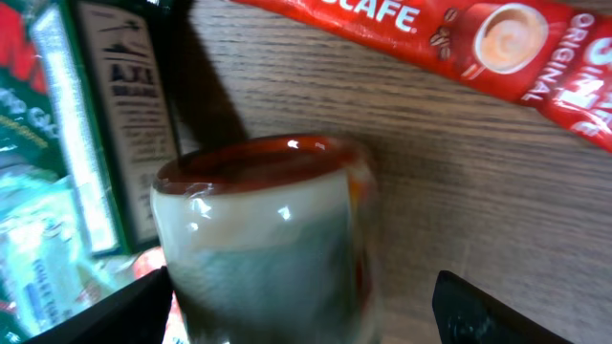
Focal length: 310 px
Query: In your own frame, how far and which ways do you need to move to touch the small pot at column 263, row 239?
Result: left by 0.009 meters, up by 0.028 meters, back by 0.015 meters
